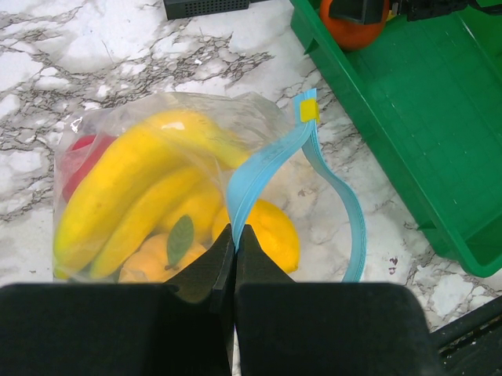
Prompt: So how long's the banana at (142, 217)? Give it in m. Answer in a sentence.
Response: The span of the banana at (142, 217) along its longest direction is 0.109 m.

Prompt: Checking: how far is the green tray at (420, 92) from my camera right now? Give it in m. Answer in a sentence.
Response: The camera is separated from the green tray at (420, 92) by 0.390 m.

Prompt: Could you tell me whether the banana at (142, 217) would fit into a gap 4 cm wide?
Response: Yes.

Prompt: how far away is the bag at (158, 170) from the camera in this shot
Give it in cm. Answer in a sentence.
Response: The range from the camera to the bag at (158, 170) is 21.1 cm.

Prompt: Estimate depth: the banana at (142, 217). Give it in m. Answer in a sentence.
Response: The banana at (142, 217) has a depth from the camera of 0.220 m.

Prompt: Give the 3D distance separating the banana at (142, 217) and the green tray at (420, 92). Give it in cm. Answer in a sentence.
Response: The segment joining the banana at (142, 217) and the green tray at (420, 92) has a length of 37.0 cm.

